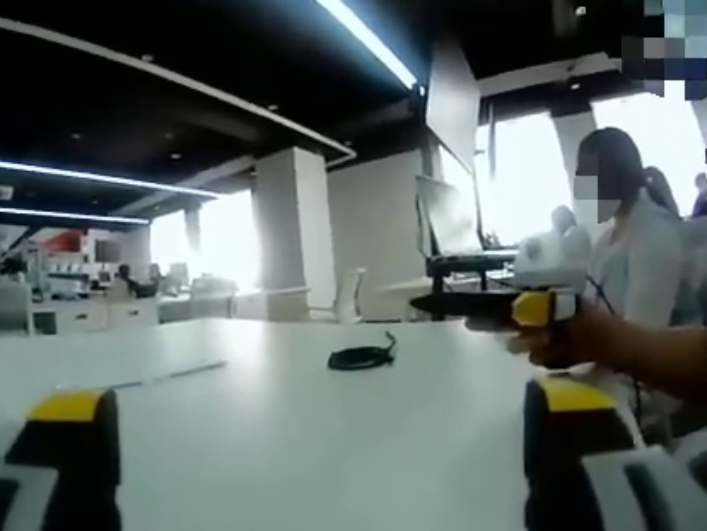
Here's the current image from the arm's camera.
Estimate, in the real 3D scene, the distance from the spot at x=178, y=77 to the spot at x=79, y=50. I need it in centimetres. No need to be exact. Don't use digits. ninety-nine centimetres
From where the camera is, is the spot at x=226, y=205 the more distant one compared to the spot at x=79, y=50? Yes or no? yes
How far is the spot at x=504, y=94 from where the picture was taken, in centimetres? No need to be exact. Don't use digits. four hundred twenty centimetres
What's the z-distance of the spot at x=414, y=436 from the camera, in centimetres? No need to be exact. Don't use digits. twenty-nine centimetres
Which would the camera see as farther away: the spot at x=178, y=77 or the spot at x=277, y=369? the spot at x=178, y=77
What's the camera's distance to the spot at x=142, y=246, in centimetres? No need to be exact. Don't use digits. six hundred ten centimetres
